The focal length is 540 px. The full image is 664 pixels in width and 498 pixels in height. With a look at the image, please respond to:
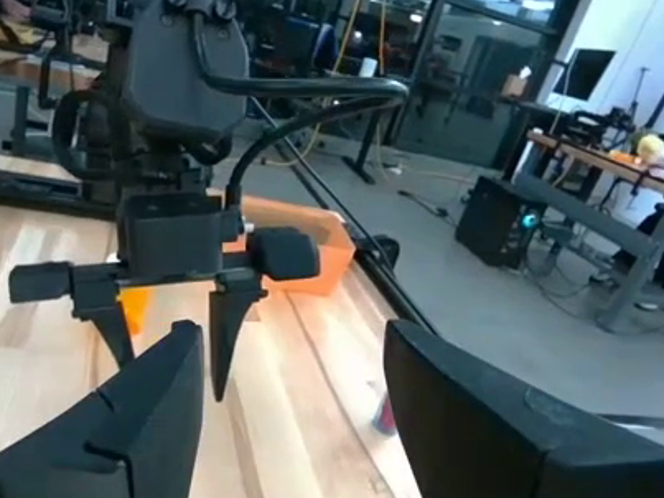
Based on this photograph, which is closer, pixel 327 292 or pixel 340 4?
pixel 327 292

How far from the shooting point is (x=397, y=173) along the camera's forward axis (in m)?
5.166

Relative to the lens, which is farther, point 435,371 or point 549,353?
point 549,353

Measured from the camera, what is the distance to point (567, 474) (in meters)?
0.059

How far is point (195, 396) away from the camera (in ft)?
0.300

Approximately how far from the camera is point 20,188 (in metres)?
0.613

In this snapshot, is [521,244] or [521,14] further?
[521,14]

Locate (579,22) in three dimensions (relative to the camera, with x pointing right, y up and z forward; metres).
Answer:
(2.105, 1.956, 4.979)

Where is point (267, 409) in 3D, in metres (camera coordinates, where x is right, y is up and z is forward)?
(-0.053, -0.131, 0.433)

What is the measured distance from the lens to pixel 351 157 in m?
5.235

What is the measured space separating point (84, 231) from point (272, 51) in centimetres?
342.0

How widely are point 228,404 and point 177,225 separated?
215 mm

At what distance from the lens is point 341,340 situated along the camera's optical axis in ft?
1.880

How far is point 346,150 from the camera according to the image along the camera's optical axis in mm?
5273

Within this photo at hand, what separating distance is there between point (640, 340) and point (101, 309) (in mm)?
3414

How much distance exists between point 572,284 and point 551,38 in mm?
2685

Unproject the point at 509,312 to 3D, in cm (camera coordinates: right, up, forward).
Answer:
(92.7, -33.7, 299.6)

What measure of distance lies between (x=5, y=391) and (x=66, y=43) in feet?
4.603

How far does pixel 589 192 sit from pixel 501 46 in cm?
205.5

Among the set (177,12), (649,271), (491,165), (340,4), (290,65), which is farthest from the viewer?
(491,165)

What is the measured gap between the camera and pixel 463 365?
0.087 metres

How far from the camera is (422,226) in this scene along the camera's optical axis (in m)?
3.963

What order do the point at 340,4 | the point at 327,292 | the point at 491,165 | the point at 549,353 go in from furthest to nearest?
1. the point at 491,165
2. the point at 340,4
3. the point at 549,353
4. the point at 327,292
